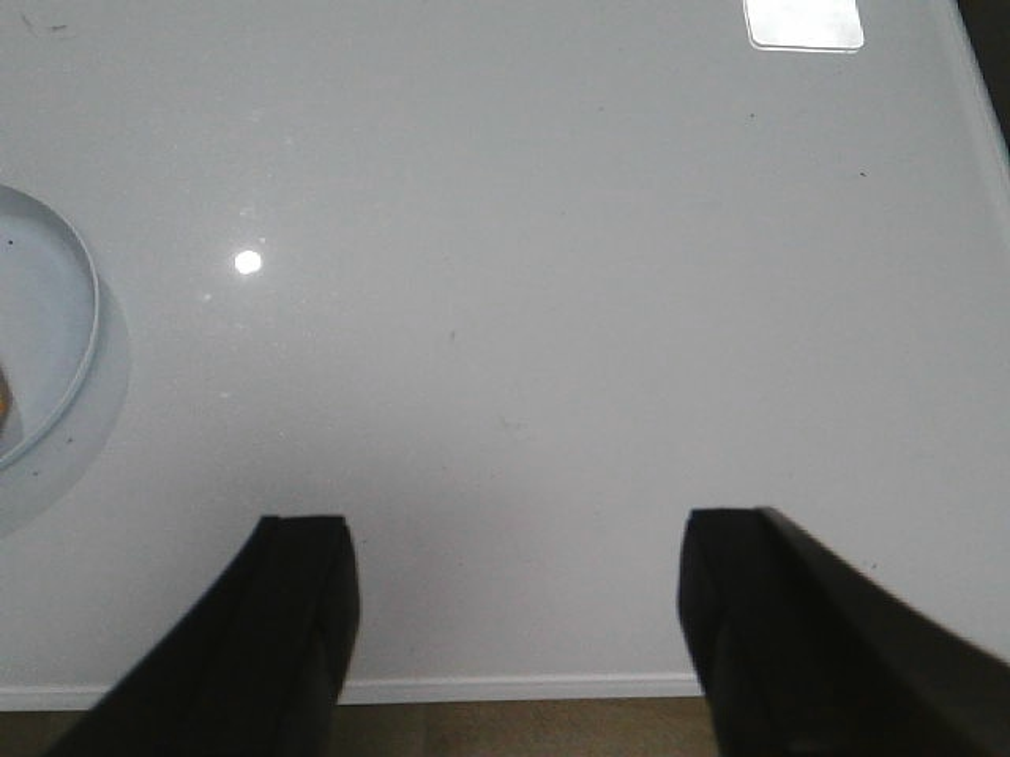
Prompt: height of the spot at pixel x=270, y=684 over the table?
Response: Its height is 30.6 centimetres.

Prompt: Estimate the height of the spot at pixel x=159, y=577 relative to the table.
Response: Its height is 0.0 centimetres.

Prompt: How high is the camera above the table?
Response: The camera is at 39.4 centimetres.

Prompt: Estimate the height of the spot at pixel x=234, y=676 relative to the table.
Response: Its height is 30.5 centimetres.

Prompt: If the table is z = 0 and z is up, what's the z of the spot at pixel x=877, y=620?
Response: It's 31.0 centimetres up.

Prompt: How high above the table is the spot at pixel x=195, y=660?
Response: It's 30.3 centimetres up.

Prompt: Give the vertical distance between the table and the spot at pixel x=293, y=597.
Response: Its height is 29.6 centimetres.

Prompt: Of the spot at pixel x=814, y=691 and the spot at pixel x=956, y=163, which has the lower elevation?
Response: The spot at pixel x=956, y=163 is lower.

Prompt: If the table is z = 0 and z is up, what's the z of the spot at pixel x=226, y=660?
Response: It's 30.4 centimetres up.

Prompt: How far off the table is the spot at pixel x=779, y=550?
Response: It's 29.4 centimetres up.

